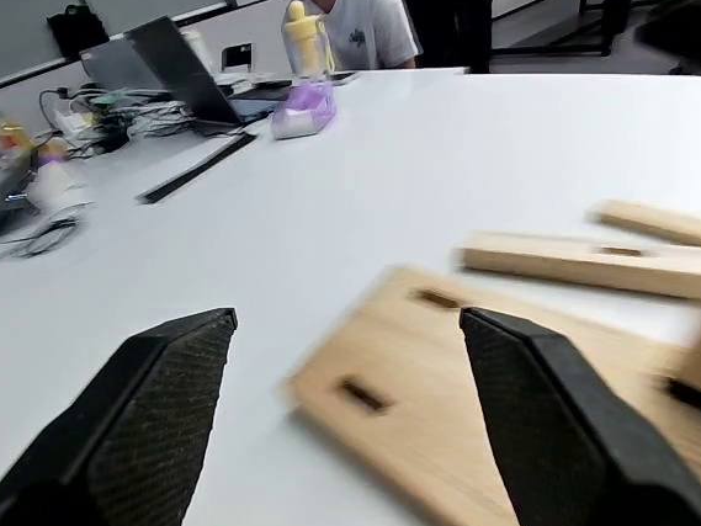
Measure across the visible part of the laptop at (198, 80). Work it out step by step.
Real size ≈ 34.6 cm
Endpoints: (132, 29), (251, 121)
Size in the image = sqrt((251 - 132)^2 + (121 - 29)^2) = 150 px
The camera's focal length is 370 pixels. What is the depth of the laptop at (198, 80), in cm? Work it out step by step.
Depth = focal length * real size / size in the image = 370 * 34.6 / 150 = 85.3 cm
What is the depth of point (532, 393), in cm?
6.6
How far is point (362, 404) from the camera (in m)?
0.21
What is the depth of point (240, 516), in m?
0.20
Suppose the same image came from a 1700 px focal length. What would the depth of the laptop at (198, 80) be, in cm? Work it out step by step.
Depth = focal length * real size / size in the image = 1700 * 34.6 / 150 = 392.1 cm
